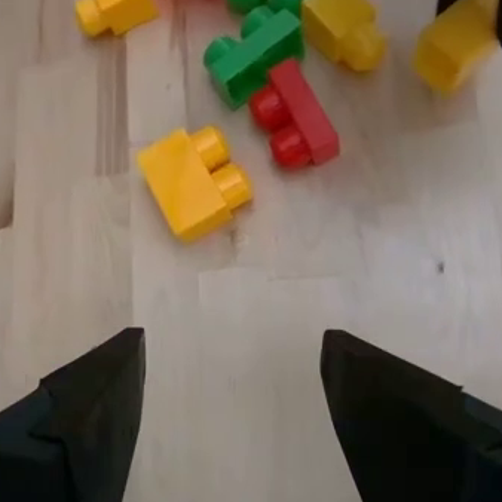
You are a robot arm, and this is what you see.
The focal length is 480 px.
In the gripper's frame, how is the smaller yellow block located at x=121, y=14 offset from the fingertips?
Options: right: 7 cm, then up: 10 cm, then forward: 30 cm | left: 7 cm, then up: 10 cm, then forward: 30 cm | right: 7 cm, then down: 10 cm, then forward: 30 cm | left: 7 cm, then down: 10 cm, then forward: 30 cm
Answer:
left: 7 cm, then up: 10 cm, then forward: 30 cm
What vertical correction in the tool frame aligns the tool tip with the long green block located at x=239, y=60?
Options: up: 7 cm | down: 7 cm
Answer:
up: 7 cm
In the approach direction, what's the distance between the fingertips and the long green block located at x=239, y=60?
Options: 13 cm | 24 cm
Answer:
24 cm
